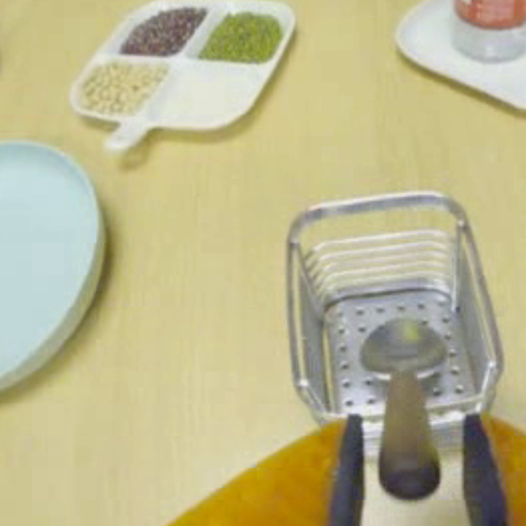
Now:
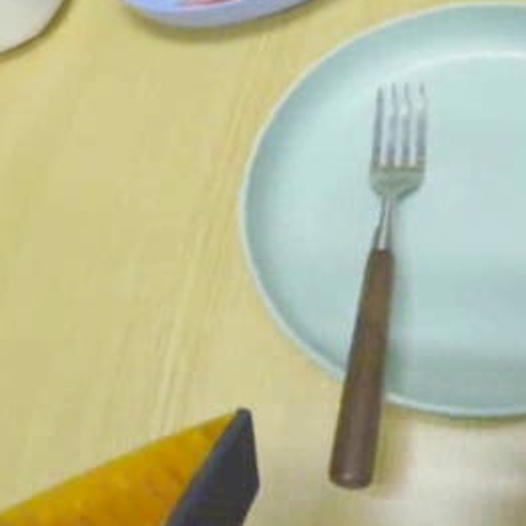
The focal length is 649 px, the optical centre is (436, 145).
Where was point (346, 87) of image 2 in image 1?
out of view
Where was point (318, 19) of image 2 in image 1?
out of view
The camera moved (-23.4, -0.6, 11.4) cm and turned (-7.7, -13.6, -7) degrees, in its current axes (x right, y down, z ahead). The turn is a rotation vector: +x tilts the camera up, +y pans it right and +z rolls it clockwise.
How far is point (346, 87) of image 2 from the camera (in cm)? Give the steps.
In image 1: out of view, so can't triangulate
Depth by eye ≈ 31.1 cm
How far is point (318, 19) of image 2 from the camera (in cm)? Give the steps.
In image 1: out of view, so can't triangulate
Depth by eye ≈ 36.9 cm
